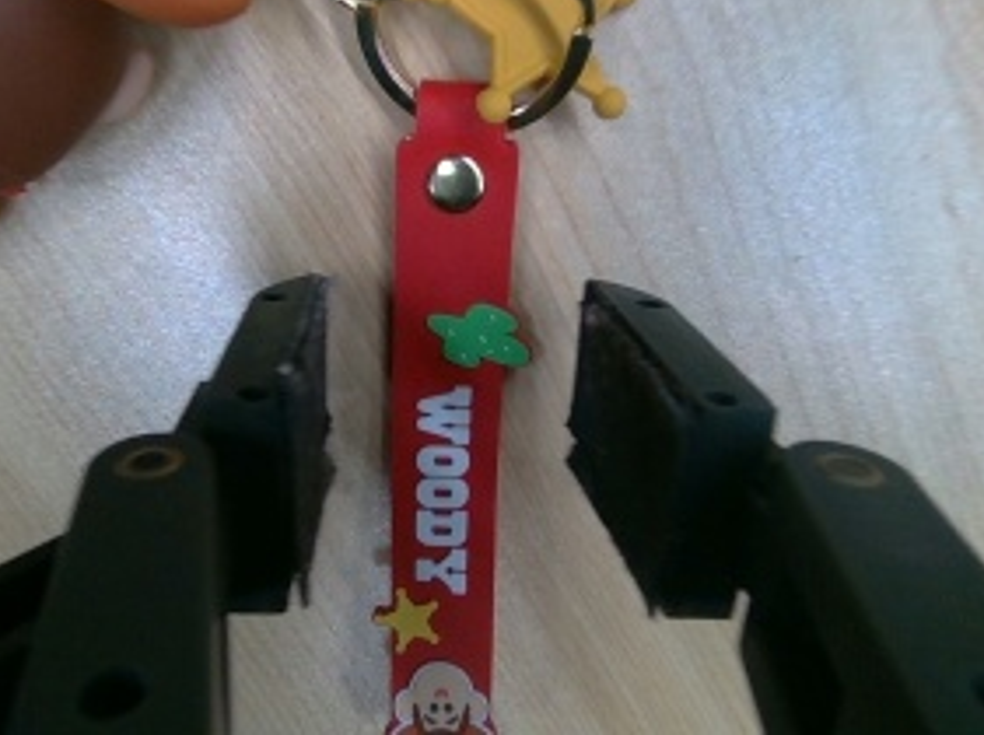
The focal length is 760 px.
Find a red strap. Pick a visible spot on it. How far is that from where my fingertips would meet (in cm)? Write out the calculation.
Where the fingertips would meet: pixel (451, 358), depth ≈ 11.2 cm
Red strap: pixel (449, 278), depth ≈ 10.1 cm
Ahead = object depth - fingertip depth = 10.1 - 11.2 = -1.1 cm
Right of the fingertips ≈ -0.1 cm
Down from the fingertips ≈ -1.1 cm
Total distance = sqrt(ahead^2 + right^2 + down^2) = sqrt((-1.1)^2 + (-0.1)^2 + (-1.1)^2) = 1.6 cm
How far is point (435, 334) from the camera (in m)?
0.103
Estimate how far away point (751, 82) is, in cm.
10.8
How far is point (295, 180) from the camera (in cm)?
11.2
